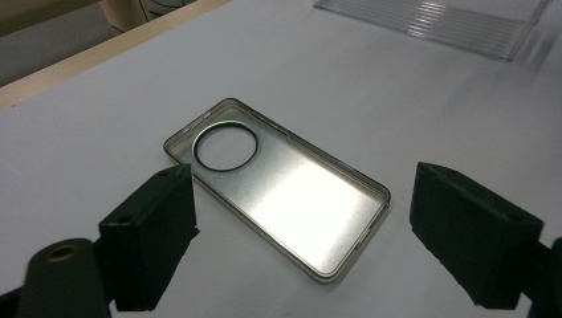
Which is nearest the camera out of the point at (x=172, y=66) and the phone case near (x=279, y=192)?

The phone case near (x=279, y=192).

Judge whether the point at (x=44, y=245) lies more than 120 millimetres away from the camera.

Yep.

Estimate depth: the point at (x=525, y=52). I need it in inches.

12.3 inches.

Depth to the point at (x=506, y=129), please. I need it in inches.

9.7 inches.

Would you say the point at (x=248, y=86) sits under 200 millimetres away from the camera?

Nope.

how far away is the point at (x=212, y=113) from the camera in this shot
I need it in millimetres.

272 millimetres.

